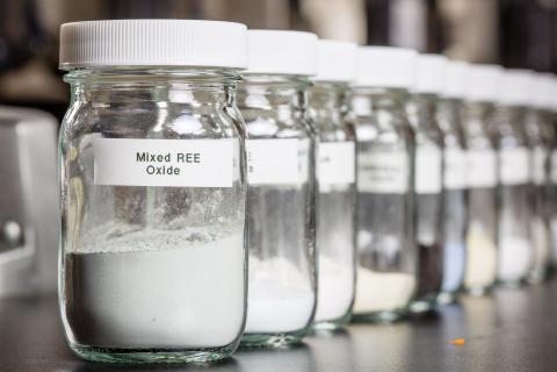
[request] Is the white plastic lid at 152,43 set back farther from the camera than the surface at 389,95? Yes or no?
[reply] no
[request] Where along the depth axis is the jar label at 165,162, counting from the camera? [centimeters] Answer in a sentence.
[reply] From where the picture was taken, the jar label at 165,162 is about 53.7 cm away.
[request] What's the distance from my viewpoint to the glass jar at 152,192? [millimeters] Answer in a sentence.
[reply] The distance between the lens and the glass jar at 152,192 is 537 mm.
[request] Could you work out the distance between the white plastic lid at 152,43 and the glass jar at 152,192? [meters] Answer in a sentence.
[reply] The distance from the white plastic lid at 152,43 to the glass jar at 152,192 is 0.045 m.
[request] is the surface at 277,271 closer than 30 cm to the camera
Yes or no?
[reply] no
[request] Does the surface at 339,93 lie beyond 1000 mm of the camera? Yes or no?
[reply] no
